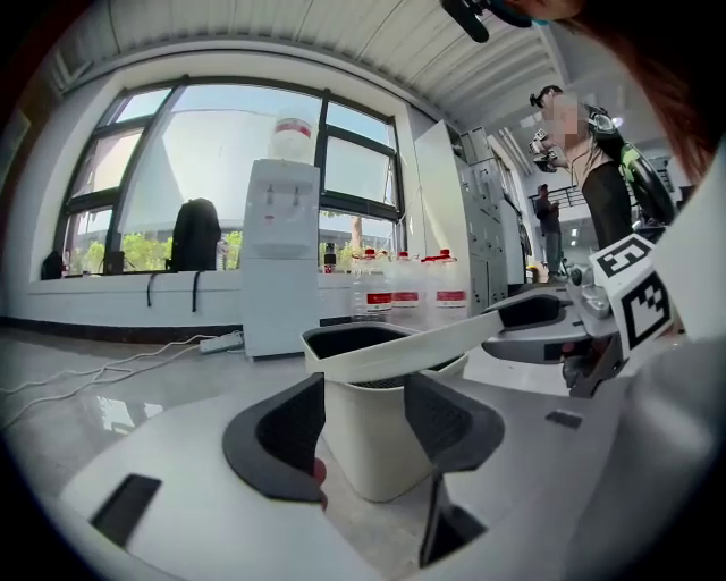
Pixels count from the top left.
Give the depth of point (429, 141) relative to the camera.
130.1 cm
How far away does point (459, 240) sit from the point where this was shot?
117.1 cm
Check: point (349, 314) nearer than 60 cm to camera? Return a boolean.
false
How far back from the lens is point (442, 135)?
115.6 cm
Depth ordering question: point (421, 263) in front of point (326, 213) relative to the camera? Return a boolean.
true
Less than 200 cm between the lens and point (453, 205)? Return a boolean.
true
